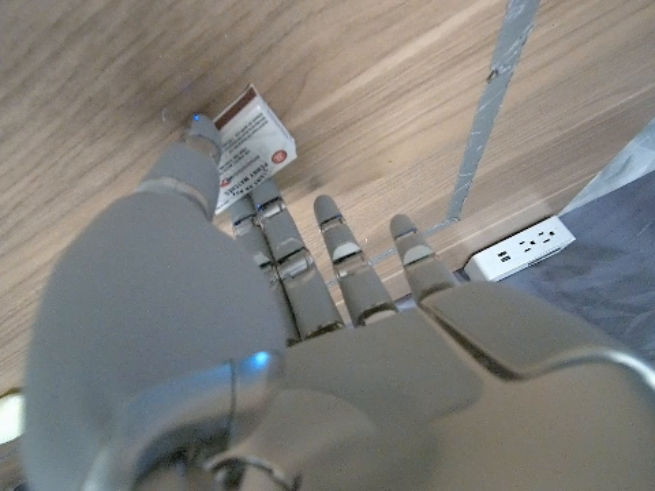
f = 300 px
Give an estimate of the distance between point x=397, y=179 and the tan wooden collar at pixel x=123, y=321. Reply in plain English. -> This image doesn't seem to have a tan wooden collar in it.
Point to the power strip, then give the depth in m. -> x=520, y=246, 0.548 meters
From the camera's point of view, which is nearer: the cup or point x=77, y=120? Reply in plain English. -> The camera can't see the cup from here.
Tell me: point x=446, y=255 or point x=483, y=167, which is nearer the camera? Reply in plain English. -> For point x=446, y=255 versus point x=483, y=167, closer to the camera is point x=483, y=167.
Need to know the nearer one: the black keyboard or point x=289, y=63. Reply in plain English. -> I'd need a view that shows the black keyboard, and this one doesn't.
